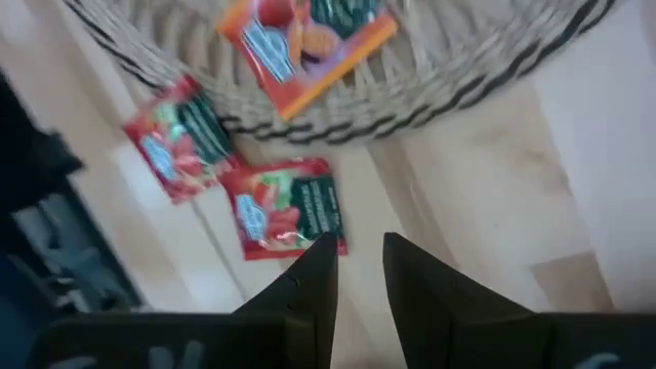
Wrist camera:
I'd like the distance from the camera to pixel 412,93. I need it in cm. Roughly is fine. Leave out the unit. 17
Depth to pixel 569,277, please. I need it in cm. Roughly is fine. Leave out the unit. 17
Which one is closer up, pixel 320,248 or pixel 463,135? pixel 320,248
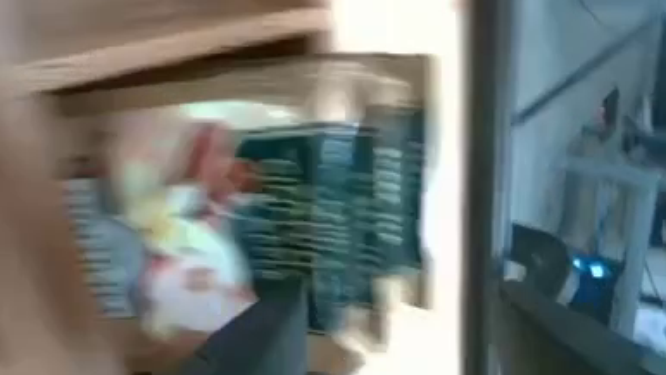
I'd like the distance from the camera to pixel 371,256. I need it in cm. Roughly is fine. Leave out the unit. 13
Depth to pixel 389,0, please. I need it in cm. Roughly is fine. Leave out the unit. 23
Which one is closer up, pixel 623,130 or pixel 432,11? pixel 432,11
